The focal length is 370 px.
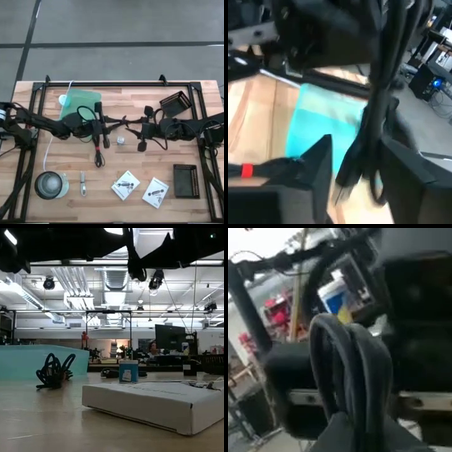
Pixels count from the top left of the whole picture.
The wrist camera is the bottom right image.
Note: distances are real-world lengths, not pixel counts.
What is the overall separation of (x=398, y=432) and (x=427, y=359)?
0.320ft

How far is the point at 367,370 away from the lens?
97 mm

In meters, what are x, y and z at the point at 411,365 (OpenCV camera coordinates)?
(0.036, 0.013, 0.185)

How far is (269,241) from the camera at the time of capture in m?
4.11

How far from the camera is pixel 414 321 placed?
185 mm

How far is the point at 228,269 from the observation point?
903 millimetres

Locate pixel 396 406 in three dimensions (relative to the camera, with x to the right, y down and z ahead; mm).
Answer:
(29, 34, 186)

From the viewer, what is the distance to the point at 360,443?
0.09m

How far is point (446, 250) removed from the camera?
0.551ft

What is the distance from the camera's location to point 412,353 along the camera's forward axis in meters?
0.18

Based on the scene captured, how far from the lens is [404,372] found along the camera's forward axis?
0.611 ft
